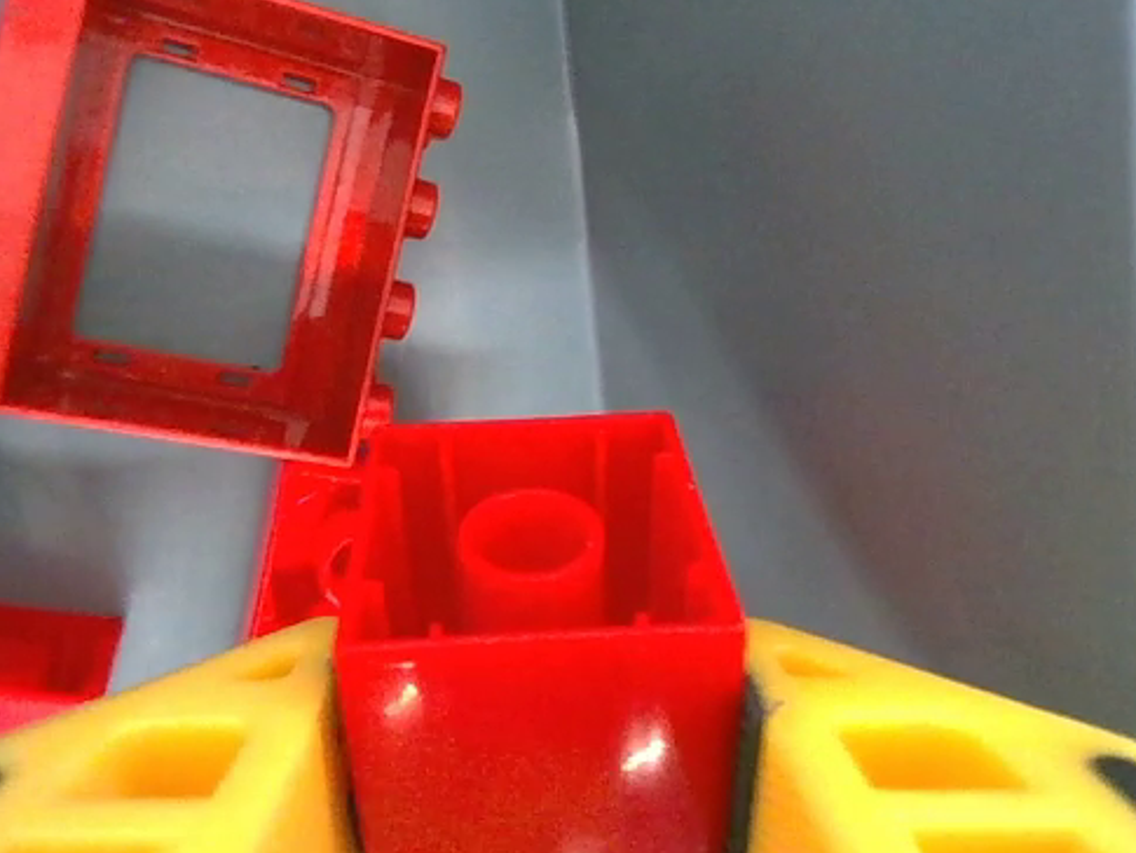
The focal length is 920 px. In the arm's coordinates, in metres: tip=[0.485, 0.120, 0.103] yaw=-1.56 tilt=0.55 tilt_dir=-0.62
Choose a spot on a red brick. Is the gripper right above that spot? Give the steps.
Red brick: at (539, 575)
Where the gripper would land: (537, 666)
Offset right in the picture ≈ -0.004 m
Offset up in the picture ≈ 0.013 m
Picture right, in the arm's axes = (cos(yaw), sin(yaw)) = (cos(-1.56), sin(-1.56)) = (0.011, -1.000)
Picture up, in the arm's axes = (-sin(yaw), cos(yaw)) = (1.000, 0.011)
Move = offset right · picture right + offset up · picture up = -0.004 · (0.011, -1.000) + 0.013 · (1.000, 0.011) = (0.013, 0.004) m
New position = tip + move = (0.485, 0.120) + (0.013, 0.004) = (0.498, 0.124) m
Length of the move = √(0.013² + 0.004²) = 0.014 m
Lined up (within 0.02 m)? 0.014 < 0.02, so yes
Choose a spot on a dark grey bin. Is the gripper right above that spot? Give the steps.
Dark grey bin: at (839, 106)
Where the gripper would land: (537, 666)
Offset right in the picture ≈ 0.040 m
Offset up in the picture ≈ 0.060 m
Picture right, in the arm's axes = (cos(yaw), sin(yaw)) = (cos(-1.56), sin(-1.56)) = (0.011, -1.000)
Picture up, in the arm's axes = (-sin(yaw), cos(yaw)) = (1.000, 0.011)
Move = offset right · picture right + offset up · picture up = 0.040 · (0.011, -1.000) + 0.060 · (1.000, 0.011) = (0.060, -0.039) m
New position = tip + move = (0.485, 0.120) + (0.060, -0.039) = (0.545, 0.081) m
Length of the move = √(0.060² + (-0.039)²) = 0.072 m
Lined up (within 0.02 m)? 0.072 ≥ 0.02, so no
